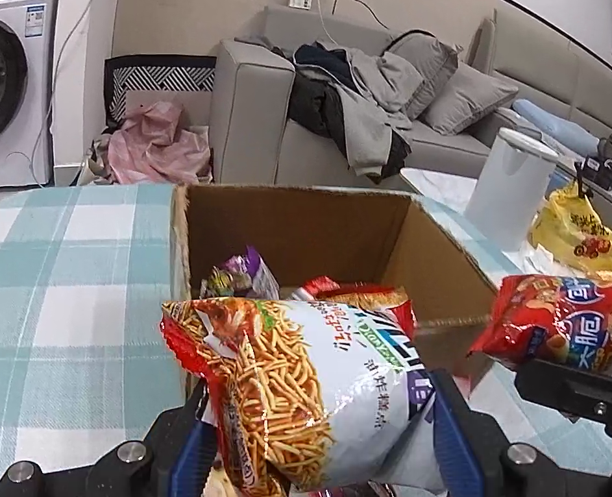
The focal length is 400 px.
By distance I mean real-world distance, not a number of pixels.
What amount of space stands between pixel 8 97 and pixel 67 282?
1.418 metres

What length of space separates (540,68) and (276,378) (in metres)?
3.460

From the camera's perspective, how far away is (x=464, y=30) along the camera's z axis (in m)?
2.481

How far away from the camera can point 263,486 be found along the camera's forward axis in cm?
9.2

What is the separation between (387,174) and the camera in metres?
1.607

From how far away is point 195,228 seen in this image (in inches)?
14.16

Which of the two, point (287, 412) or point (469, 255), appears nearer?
point (287, 412)

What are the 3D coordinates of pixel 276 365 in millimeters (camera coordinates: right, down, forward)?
(-8, 32, 106)

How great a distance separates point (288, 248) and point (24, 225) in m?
0.365

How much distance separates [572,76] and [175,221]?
3.724 metres

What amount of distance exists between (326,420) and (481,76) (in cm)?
236.2

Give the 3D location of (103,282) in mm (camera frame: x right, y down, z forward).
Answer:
(-219, 34, 392)

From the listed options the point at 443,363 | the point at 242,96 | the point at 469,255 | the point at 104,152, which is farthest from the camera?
the point at 104,152

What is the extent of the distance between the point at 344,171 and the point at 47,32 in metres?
1.400

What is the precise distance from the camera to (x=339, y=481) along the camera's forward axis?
0.101 m

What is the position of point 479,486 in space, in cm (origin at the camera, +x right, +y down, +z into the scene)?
(3.4, 4.7, 6.4)

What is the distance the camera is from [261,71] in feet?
4.394

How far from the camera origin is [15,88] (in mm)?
1192

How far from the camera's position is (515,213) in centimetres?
87.6

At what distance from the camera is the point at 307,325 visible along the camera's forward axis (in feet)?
0.387

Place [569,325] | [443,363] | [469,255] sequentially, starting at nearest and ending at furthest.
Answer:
[569,325]
[443,363]
[469,255]

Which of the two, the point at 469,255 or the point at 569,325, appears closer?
the point at 569,325

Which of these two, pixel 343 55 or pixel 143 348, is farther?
pixel 343 55
